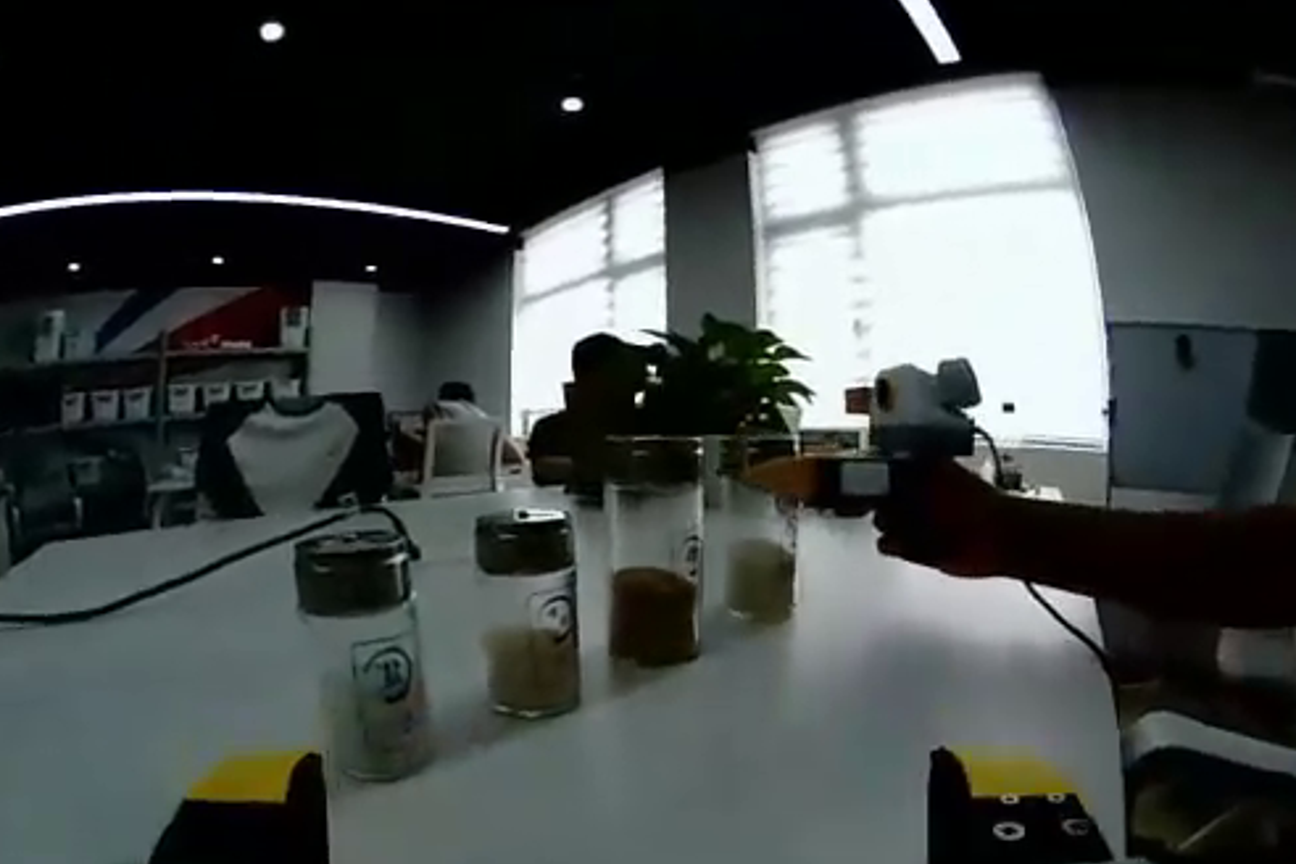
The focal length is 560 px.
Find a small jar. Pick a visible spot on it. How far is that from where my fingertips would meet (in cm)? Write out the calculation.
Where the fingertips would meet: pixel (621, 730), depth ≈ 12.4 cm
Small jar: pixel (522, 546), depth ≈ 22.3 cm
Ahead = object depth - fingertip depth = 22.3 - 12.4 = 9.9 cm
Right of the fingertips ≈ -4.2 cm
Down from the fingertips ≈ -3.8 cm
Straight-line distance = √(ahead² + right² + down²) = √(9.9² + (-4.2)² + (-3.8)²) = 11.4 cm
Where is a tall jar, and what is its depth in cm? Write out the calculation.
Position in the image: (651, 493)
Opposite edges: (609, 551), (702, 551)
Apparent span = 702 - 609 = 93 px
True span ≈ 4.8 cm
Distance = focal length · true span / apparent span = 560 · 4.8 / 93 = 28.9 cm
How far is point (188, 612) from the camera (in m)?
0.337
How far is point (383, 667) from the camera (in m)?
0.170
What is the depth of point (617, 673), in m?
0.286
